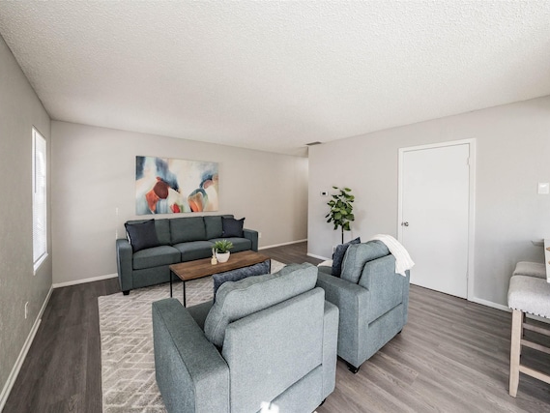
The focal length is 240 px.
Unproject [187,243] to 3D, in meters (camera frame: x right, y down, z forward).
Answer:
(-1.54, 0.65, 4.34)

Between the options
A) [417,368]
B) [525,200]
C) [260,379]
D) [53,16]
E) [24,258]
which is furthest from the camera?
[525,200]

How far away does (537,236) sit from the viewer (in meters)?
2.63

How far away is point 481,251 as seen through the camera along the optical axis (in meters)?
3.02

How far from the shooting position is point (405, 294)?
7.68 feet

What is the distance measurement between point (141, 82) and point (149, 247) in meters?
2.42

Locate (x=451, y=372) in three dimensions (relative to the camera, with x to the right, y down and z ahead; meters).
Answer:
(1.41, 1.32, 1.85)

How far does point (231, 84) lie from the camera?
247 cm

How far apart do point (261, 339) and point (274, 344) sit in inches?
4.0

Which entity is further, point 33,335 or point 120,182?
point 120,182

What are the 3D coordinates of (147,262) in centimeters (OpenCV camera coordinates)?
(-177, 78, 347)

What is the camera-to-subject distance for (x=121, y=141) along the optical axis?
4.18 meters

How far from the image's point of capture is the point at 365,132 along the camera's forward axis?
4.24 meters

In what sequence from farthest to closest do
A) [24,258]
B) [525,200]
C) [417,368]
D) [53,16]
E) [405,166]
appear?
1. [405,166]
2. [525,200]
3. [24,258]
4. [417,368]
5. [53,16]

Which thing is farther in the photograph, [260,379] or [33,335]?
[33,335]

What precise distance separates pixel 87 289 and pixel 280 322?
12.0 feet

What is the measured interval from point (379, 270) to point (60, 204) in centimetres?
446

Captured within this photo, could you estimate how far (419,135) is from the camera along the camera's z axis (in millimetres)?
3571

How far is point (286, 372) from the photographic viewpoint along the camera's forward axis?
1338 mm

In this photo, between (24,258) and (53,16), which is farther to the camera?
(24,258)

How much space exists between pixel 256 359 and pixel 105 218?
3966mm

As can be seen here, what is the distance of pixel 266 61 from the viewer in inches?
79.7

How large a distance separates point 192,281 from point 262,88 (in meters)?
3.01
